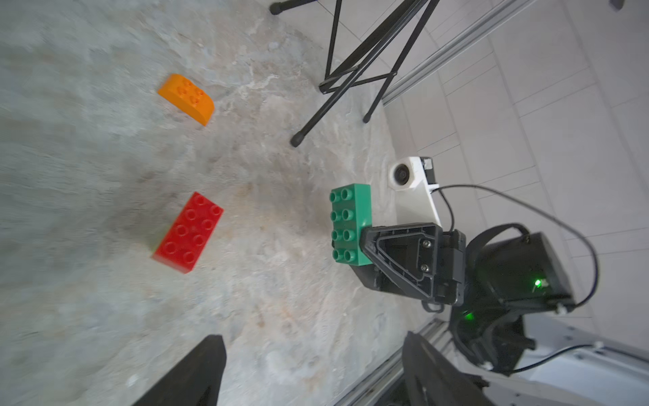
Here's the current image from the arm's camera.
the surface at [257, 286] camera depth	12.1 inches
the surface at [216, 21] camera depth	14.6 inches
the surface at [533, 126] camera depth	21.2 inches
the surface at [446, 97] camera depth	26.3 inches
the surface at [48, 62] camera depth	8.6 inches
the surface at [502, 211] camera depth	23.1 inches
